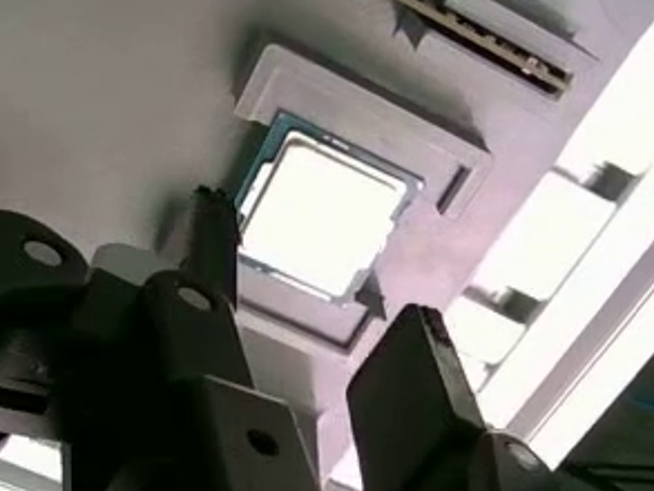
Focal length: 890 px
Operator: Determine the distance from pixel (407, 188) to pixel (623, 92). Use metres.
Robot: 0.058 metres
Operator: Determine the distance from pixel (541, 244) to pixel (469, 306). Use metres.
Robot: 0.025 metres
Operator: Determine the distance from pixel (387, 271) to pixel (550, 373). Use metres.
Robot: 0.063 metres
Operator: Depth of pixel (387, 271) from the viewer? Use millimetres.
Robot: 229 millimetres
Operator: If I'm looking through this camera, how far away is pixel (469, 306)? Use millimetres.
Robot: 244 millimetres
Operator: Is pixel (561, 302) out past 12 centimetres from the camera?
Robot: yes
